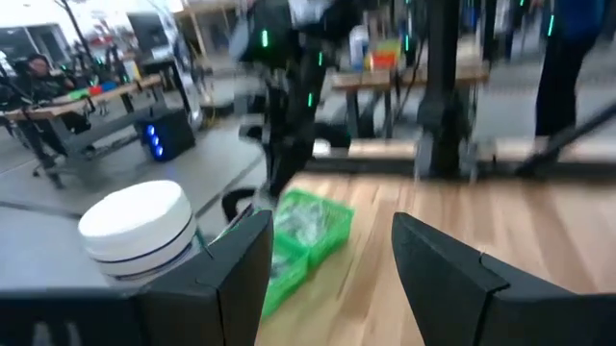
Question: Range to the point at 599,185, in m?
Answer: 0.552 meters

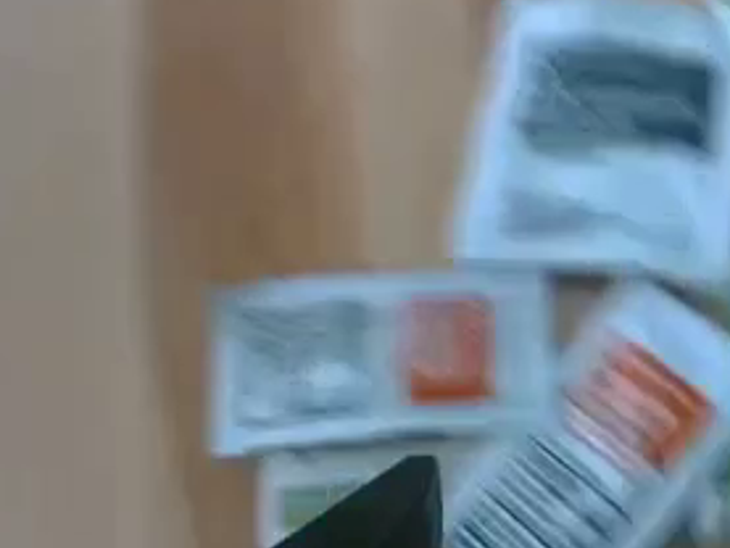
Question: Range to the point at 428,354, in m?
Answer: 0.151 meters

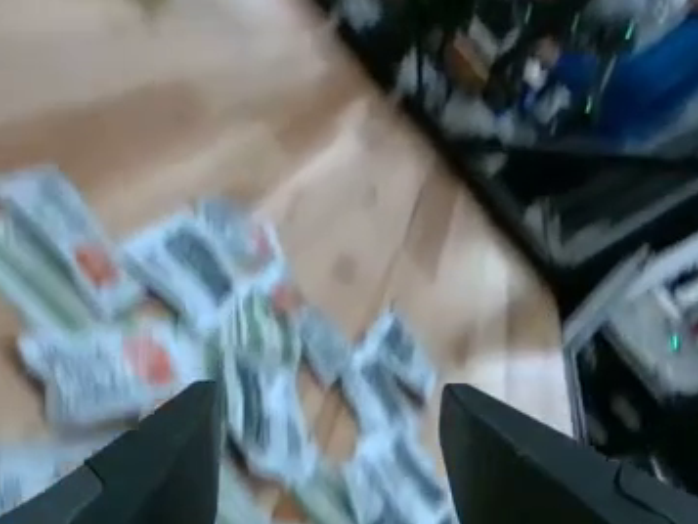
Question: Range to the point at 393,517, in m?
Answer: 0.277 meters

